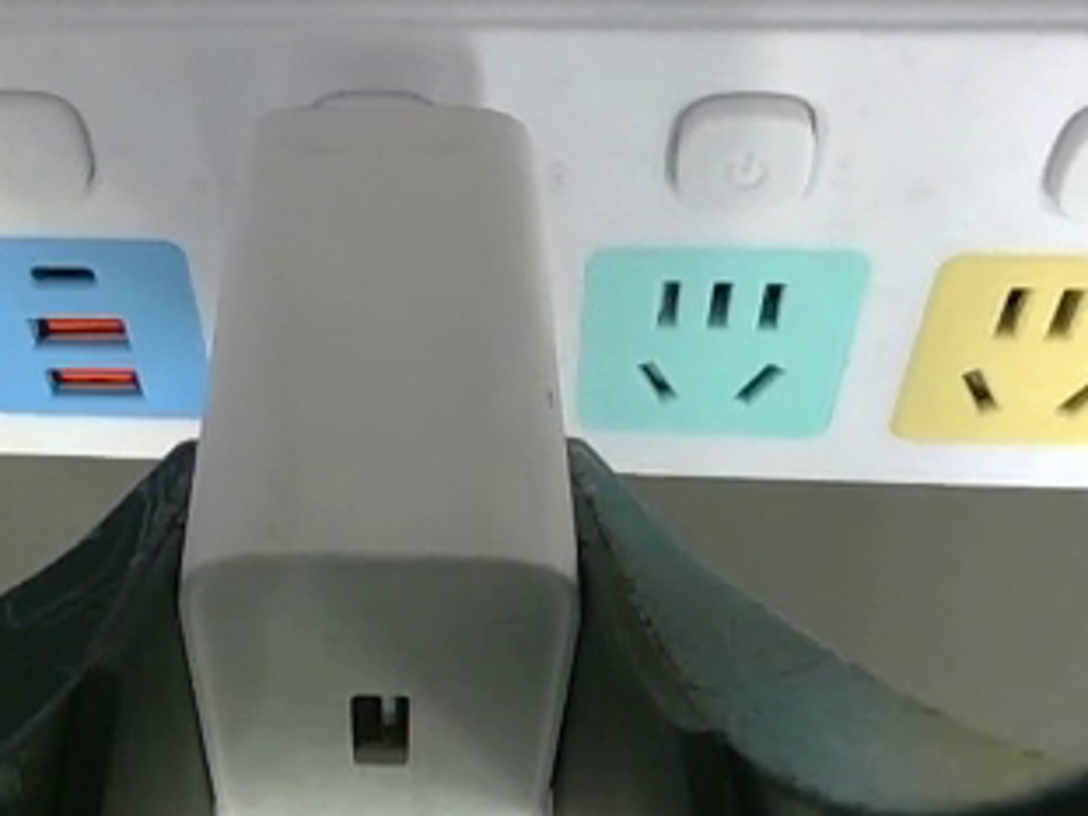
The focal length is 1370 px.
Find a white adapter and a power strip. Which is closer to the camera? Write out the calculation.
White adapter: pixel (383, 506), depth: about 10.8 cm
Power strip: pixel (942, 190), depth: about 15.5 cm
Comparison: 10.8 < 15.5
Closer to the camera: white adapter
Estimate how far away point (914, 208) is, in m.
0.157
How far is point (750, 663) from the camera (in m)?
0.087
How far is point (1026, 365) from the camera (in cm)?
17.3
